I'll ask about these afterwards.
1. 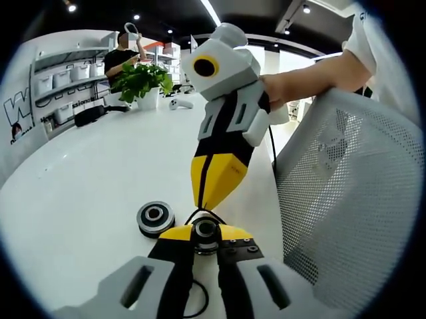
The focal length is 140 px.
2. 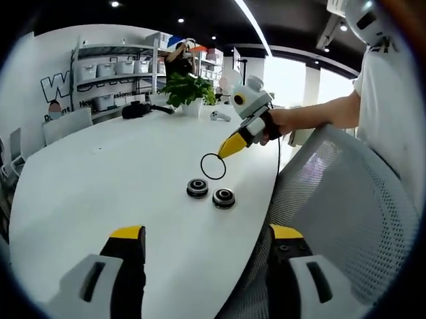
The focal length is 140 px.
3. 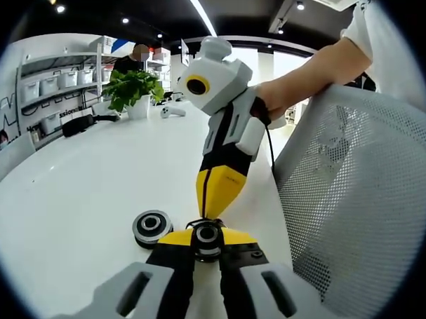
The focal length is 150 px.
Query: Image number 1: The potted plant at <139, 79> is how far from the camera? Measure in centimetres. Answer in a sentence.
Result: The potted plant at <139, 79> appears at a camera distance of 57.8 cm.
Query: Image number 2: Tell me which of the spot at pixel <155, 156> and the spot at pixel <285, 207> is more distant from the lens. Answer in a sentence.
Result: Of the spot at pixel <155, 156> and the spot at pixel <285, 207>, the more remote from the camera is the spot at pixel <155, 156>.
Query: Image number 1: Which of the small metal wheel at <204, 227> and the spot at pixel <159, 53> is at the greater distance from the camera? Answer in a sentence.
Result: Seen from the camera, of the small metal wheel at <204, 227> and the spot at pixel <159, 53> the further one is the spot at pixel <159, 53>.
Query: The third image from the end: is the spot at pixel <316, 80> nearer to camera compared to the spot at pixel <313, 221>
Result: nope
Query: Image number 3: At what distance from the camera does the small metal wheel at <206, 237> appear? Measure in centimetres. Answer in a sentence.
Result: The z-distance from the camera to the small metal wheel at <206, 237> is 12.2 cm.
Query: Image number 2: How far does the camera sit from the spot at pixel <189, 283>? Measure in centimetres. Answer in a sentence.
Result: Relative to the camera, the spot at pixel <189, 283> sits at a depth of 12.7 cm.
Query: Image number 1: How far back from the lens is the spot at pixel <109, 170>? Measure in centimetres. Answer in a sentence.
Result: Relative to the camera, the spot at pixel <109, 170> sits at a depth of 22.4 cm.
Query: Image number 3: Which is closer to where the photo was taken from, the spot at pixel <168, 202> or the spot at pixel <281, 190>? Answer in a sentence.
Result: When the spot at pixel <168, 202> and the spot at pixel <281, 190> are compared by distance to the camera, the closer is the spot at pixel <168, 202>.
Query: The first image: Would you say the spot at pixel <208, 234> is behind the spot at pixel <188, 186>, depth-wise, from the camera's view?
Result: nope
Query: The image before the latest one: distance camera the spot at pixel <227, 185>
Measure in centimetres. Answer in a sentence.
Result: The spot at pixel <227, 185> sits 31.3 cm from the camera.
